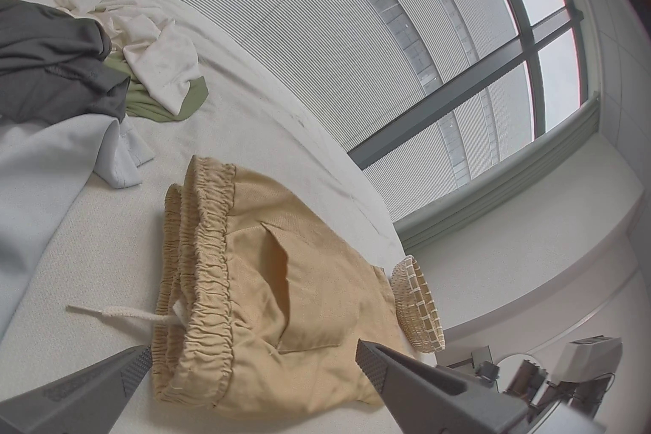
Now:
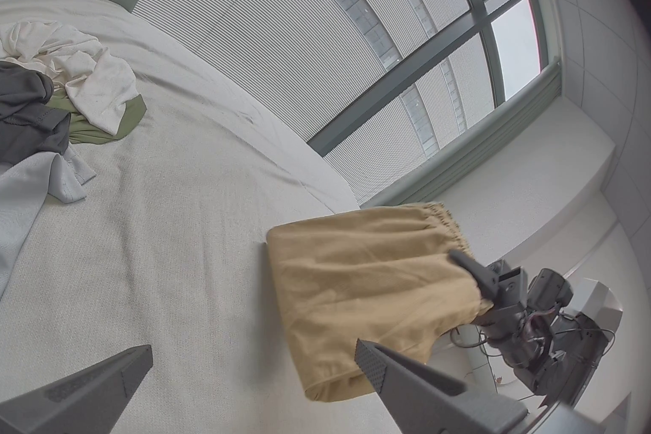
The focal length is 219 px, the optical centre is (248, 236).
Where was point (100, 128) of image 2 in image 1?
[161, 103]
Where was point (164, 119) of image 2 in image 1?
[225, 108]
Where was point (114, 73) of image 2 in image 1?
[178, 46]
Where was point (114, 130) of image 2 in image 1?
[176, 108]
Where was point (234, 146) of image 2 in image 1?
[292, 148]
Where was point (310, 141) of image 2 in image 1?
[349, 154]
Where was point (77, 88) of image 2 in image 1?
[138, 54]
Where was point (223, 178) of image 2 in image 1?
[286, 182]
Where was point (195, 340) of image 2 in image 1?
hidden
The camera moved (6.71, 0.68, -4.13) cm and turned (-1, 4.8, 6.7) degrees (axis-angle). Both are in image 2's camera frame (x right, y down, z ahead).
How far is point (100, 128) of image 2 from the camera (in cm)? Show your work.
Match in image 1: (161, 103)
Lens distortion: too large to triangulate
Estimated depth ≈ 23.9 cm
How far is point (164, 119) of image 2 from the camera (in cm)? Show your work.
Match in image 1: (225, 108)
Lens distortion: too large to triangulate
Estimated depth ≈ 36.2 cm
